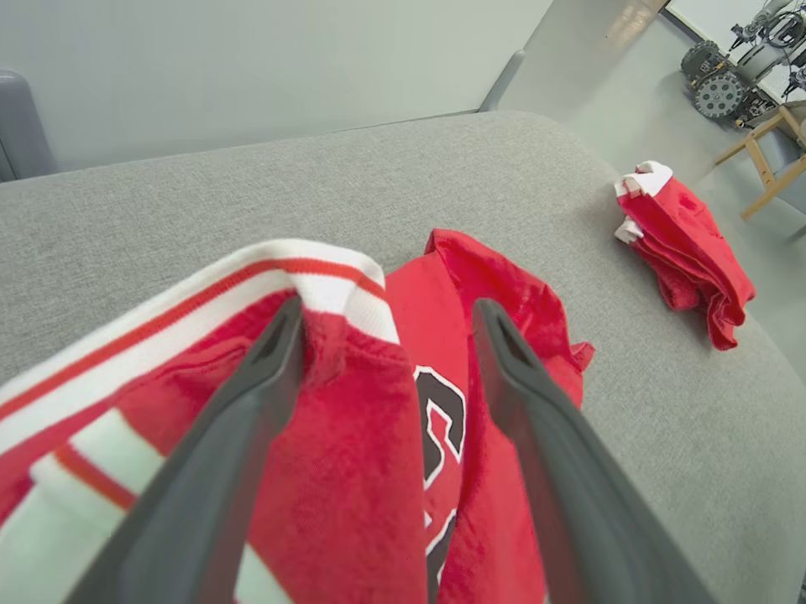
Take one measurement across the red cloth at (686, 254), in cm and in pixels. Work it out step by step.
Real size ≈ 17.1 cm
Edges: (636, 173), (734, 331)
Size in the image = √((734 − 636)² + (331 − 173)²) = 186 px
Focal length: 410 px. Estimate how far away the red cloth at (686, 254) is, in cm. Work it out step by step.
Distance = focal length × real size ÷ size in the image = 410 × 17.1 ÷ 186 = 37.7 cm
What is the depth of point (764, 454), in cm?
33.1
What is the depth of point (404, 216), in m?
0.317
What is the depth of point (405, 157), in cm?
37.0
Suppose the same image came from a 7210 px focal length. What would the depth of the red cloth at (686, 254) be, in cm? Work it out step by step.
Distance = focal length × real size ÷ size in the image = 7210 × 17.1 ÷ 186 = 662.9 cm
